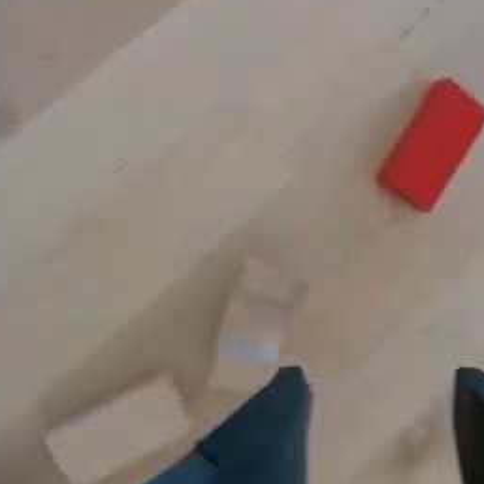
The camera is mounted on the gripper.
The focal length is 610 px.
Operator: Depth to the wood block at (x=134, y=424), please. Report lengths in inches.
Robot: That's 11.4 inches.
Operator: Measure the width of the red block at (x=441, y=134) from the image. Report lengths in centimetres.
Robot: My estimate is 3.4 centimetres.
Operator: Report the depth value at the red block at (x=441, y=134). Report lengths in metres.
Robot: 0.308 metres or so.
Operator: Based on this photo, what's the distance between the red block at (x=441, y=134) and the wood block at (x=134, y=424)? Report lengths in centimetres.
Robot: Close to 20.8 centimetres.
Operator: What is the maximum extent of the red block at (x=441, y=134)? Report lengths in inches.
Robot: I'd say 2.5 inches.
